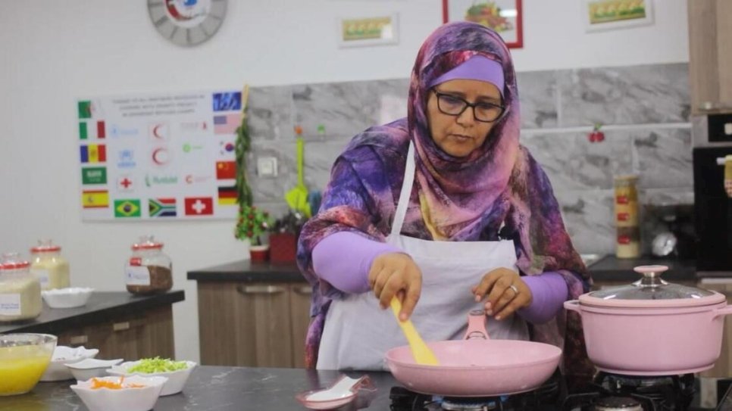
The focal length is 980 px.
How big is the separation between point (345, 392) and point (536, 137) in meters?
2.74

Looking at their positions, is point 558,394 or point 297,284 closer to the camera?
point 558,394

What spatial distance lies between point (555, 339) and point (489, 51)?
0.60m

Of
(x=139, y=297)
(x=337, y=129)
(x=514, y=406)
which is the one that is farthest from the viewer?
(x=337, y=129)

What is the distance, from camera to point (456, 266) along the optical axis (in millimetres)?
1972

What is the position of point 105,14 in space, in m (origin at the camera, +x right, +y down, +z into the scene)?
(-1.28, -0.94, 4.82)

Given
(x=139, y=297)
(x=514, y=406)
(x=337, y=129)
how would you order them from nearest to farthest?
(x=514, y=406), (x=139, y=297), (x=337, y=129)

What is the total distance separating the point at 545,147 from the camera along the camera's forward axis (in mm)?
4199

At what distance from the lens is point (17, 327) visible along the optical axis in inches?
117

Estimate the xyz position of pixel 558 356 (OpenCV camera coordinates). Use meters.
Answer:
(0.30, 0.24, 1.53)

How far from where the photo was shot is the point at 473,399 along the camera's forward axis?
1.50m

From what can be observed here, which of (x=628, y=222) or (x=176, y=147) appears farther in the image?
(x=176, y=147)

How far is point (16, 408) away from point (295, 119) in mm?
2878

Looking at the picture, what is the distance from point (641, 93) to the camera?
406cm

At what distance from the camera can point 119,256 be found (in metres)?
4.88

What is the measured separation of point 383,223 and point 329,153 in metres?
2.53

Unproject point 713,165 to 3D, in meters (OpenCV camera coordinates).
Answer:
(1.28, -0.15, 3.62)

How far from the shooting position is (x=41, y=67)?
4.97m

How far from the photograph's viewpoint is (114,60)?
4.83 meters

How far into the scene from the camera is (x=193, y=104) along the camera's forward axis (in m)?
4.69

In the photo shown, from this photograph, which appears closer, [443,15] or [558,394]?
[558,394]

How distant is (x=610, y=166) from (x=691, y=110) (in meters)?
0.44

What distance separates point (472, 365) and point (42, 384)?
968mm
